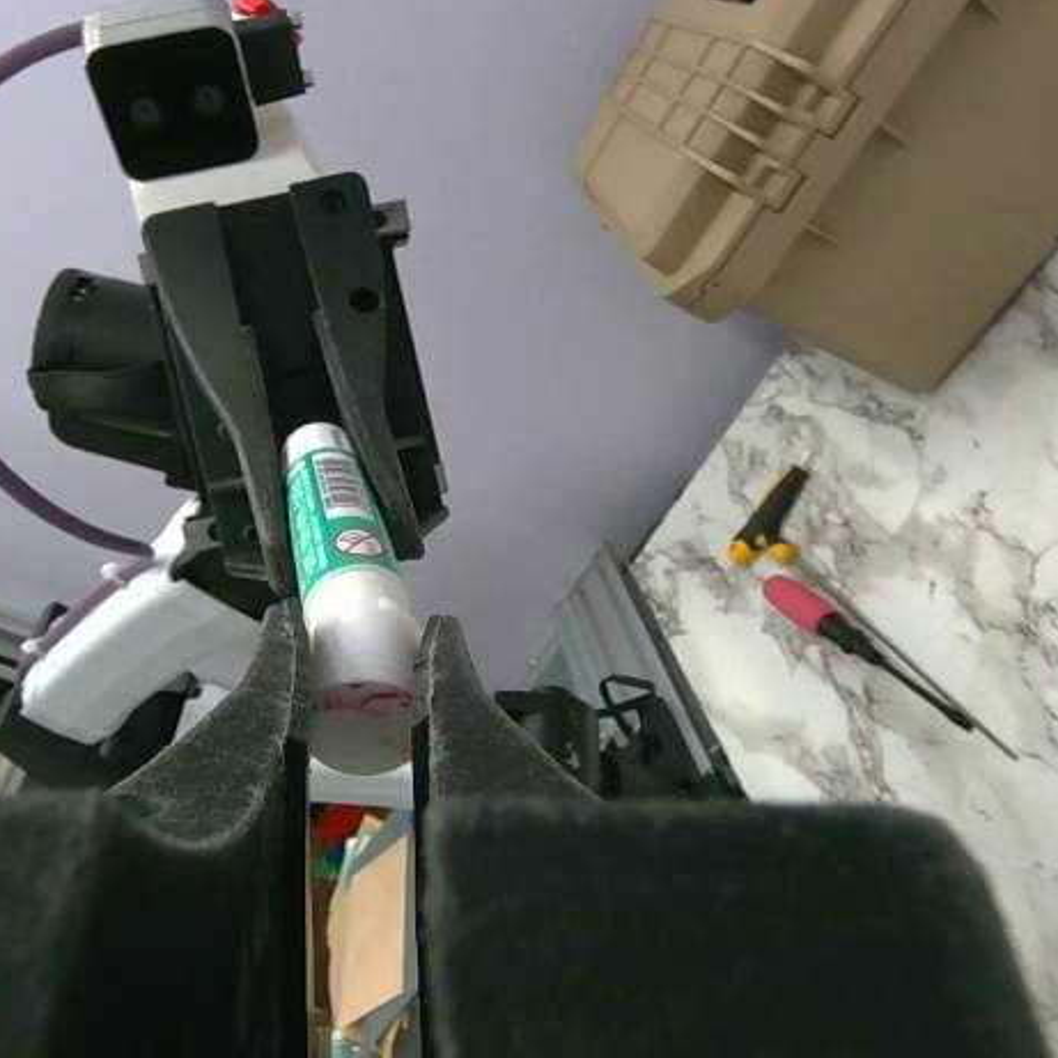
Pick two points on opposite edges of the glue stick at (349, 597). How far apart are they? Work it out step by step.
Real size: about 1.8 cm
Edge pixels: (303, 602), (406, 592)
Size in the image = sqrt((406 - 303)^2 + (602 - 592)^2) = 103 px
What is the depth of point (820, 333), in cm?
49.6
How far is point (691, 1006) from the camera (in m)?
0.029
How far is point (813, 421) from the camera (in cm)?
62.9
